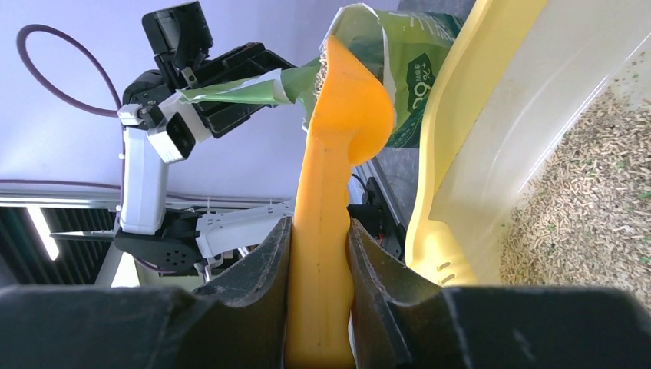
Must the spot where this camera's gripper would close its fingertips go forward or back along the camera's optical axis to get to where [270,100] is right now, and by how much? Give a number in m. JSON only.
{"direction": "forward", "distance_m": 0.093}

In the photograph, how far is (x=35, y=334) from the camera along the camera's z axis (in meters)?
0.031

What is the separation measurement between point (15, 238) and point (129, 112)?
3410 millimetres

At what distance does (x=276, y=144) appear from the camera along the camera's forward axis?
866 mm

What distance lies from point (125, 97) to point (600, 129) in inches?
19.06

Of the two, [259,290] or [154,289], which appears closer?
[154,289]

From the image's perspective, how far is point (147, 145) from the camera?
44.3 centimetres

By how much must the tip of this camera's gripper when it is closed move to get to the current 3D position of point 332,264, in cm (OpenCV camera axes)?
(0.5, 0.9, -3.8)

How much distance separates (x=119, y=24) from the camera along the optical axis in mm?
630

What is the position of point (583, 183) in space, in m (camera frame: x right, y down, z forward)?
(0.209, -0.002, 0.264)

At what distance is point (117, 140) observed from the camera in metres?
0.784

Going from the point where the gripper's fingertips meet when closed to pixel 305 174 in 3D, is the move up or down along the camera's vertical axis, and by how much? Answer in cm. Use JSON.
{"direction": "up", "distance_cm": 2.2}

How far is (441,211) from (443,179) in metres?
0.038

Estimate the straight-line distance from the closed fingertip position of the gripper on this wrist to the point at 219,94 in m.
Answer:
0.170

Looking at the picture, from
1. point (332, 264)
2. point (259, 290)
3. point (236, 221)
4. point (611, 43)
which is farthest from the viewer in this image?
point (236, 221)

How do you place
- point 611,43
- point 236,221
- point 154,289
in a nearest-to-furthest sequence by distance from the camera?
point 154,289 < point 611,43 < point 236,221

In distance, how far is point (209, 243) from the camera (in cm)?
54.9

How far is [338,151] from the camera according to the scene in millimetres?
155

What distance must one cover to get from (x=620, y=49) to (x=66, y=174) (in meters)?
1.046

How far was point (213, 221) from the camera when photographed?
565 mm

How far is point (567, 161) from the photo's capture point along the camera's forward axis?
0.916 feet

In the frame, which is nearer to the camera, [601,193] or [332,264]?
[332,264]

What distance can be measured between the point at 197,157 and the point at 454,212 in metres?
0.705

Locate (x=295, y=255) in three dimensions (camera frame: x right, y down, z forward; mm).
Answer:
(-10, 24, 115)

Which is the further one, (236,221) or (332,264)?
(236,221)

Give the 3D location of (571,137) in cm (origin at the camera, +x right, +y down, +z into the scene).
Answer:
(21.0, -4.0, 27.8)

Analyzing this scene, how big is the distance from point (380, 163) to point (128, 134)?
1.453 feet
